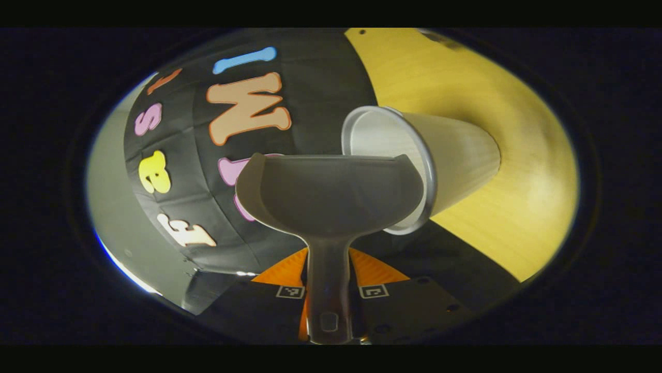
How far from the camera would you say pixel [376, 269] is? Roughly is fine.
Depth: 4 in.
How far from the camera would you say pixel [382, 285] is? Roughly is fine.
Depth: 3 in.
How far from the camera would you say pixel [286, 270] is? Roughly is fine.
Depth: 4 in.
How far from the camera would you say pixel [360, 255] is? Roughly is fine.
Depth: 5 in.
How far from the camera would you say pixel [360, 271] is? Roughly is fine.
Depth: 4 in.
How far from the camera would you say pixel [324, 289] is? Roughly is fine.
Depth: 3 in.
